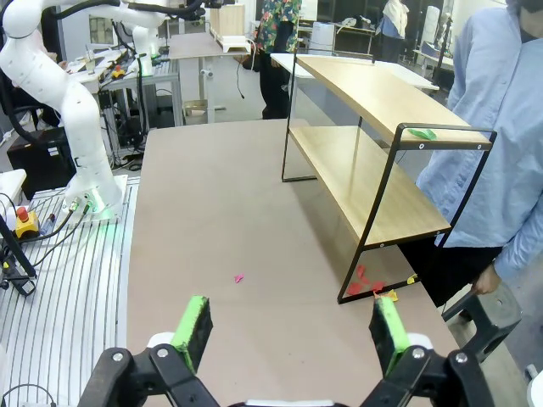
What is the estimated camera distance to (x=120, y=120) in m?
2.306

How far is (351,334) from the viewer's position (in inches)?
19.82

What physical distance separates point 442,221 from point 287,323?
13.40 inches

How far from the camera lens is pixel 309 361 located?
1.520ft

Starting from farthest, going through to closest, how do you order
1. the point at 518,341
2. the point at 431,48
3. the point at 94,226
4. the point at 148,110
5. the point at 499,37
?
the point at 431,48, the point at 148,110, the point at 518,341, the point at 94,226, the point at 499,37

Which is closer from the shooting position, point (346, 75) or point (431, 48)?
point (346, 75)

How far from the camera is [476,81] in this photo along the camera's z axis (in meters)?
0.515

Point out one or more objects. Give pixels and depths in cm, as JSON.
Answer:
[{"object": "shelf", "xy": [365, 182], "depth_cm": 57.8}]

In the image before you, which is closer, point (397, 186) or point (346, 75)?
point (346, 75)

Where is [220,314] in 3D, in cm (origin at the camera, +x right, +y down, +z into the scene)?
(-9.1, 18.6, 52.5)

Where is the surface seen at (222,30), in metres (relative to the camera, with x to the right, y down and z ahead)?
(-0.374, -1.397, 2.080)

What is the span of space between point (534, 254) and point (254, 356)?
663mm

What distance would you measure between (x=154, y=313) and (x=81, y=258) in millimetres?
415

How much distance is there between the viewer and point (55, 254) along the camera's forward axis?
750 mm

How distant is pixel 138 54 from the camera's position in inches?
72.64

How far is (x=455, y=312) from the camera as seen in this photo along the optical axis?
1148mm

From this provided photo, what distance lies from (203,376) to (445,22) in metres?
8.025

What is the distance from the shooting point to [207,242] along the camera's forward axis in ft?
2.150
